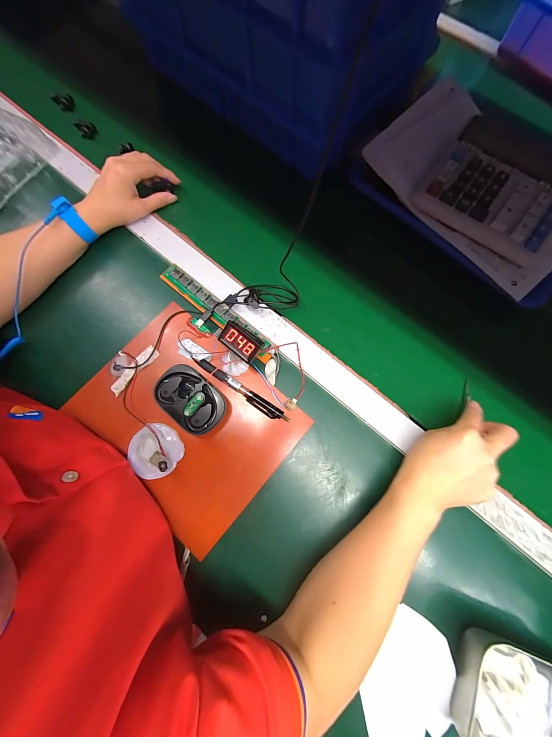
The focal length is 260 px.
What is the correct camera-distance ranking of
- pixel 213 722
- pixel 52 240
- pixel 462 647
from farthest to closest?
pixel 52 240 > pixel 462 647 > pixel 213 722

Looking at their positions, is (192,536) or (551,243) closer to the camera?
(192,536)

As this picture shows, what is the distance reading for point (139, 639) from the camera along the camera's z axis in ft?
0.554

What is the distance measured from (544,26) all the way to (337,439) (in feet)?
2.508

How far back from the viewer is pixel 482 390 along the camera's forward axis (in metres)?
0.348

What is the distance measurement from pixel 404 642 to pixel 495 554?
0.143 m

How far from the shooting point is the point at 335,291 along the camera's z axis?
0.392m

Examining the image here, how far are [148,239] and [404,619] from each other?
589 mm

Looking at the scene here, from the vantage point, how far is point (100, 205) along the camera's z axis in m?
0.365

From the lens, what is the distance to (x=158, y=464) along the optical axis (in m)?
0.297

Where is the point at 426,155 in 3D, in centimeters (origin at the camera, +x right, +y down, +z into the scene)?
(21.8, -30.9, 37.8)

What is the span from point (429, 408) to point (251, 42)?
520 mm

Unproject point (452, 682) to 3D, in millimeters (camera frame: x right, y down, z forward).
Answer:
(176, 314, 261)

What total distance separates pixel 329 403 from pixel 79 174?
0.533m

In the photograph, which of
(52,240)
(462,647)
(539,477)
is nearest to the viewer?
(462,647)

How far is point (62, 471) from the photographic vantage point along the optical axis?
0.239 meters

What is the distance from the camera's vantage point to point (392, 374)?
366 mm

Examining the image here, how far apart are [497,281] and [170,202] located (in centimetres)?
49.4

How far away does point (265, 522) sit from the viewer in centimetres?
31.7

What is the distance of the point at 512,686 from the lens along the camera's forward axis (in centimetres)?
25.0

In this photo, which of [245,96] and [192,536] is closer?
[192,536]

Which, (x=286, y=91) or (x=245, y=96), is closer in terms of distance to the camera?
(x=286, y=91)

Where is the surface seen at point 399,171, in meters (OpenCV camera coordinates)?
(0.179, -0.286, 0.378)
